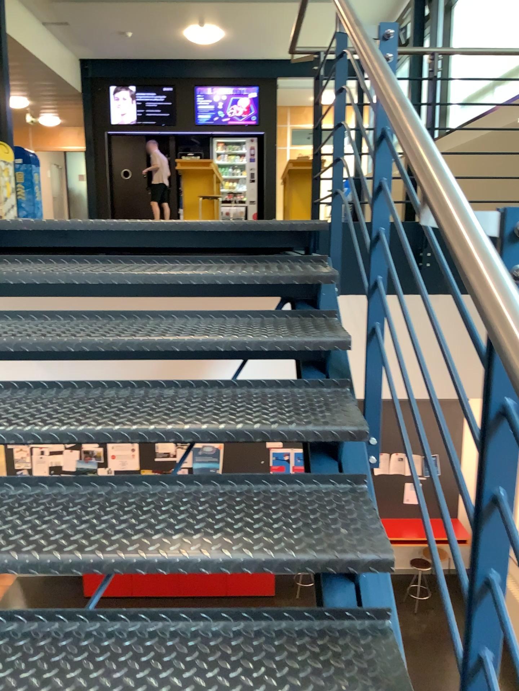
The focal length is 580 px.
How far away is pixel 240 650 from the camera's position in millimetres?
1141

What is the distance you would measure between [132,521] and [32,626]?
0.28 m

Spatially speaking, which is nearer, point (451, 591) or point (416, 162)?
point (416, 162)

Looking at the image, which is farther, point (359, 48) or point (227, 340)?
point (227, 340)

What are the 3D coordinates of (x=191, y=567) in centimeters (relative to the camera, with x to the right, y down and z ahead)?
(-14, 47, 118)

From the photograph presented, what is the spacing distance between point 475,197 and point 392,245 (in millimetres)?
2143

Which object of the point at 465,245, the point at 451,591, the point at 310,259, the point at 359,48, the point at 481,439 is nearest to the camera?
the point at 465,245

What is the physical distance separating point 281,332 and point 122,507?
0.70m

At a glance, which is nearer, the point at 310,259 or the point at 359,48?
the point at 359,48

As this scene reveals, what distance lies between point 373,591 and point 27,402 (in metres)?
1.03

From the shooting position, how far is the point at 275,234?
2.32 meters

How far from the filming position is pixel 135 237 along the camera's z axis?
230 cm

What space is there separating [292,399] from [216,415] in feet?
0.76

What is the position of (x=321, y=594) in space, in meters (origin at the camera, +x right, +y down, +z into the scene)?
(0.14, 0.57, 1.29)

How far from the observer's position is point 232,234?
2.32 meters

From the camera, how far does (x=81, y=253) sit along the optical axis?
7.40ft

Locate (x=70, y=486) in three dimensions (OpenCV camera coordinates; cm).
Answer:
(-48, 38, 147)

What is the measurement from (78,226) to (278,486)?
1.37m

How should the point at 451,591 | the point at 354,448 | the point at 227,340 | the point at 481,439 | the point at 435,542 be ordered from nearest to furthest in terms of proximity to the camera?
the point at 481,439, the point at 451,591, the point at 435,542, the point at 354,448, the point at 227,340

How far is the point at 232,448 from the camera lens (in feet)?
6.07

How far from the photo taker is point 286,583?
4.29 feet

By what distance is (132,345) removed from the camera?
1.76m

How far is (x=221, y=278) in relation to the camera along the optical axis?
83.0 inches
